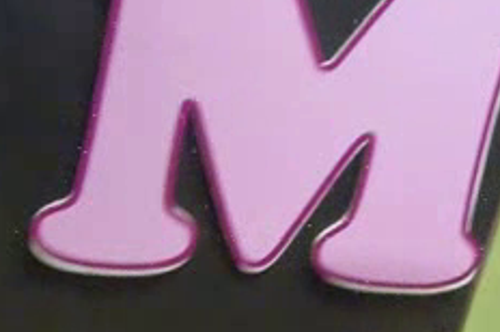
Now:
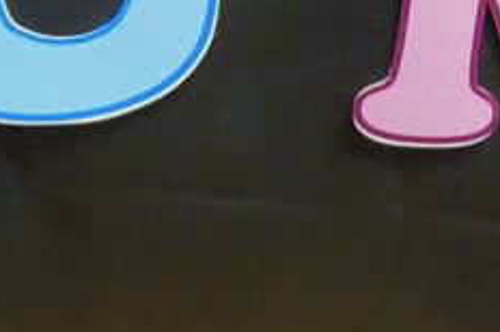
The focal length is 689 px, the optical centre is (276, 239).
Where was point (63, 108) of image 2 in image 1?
out of view
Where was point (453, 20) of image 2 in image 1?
[149, 130]
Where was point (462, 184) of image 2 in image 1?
[156, 312]
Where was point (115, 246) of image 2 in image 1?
out of view
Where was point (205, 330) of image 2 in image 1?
out of view
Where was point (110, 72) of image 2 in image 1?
out of view
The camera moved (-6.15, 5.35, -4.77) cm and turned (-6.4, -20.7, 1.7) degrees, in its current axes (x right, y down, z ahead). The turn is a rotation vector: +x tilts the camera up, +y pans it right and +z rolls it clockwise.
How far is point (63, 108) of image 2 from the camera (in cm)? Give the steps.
Match in image 1: out of view, so can't triangulate
Depth by eye ≈ 50.6 cm
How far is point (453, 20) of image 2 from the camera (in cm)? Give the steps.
Match in image 1: (149, 130)
Lens distortion: too large to triangulate
Depth by eye ≈ 48.4 cm
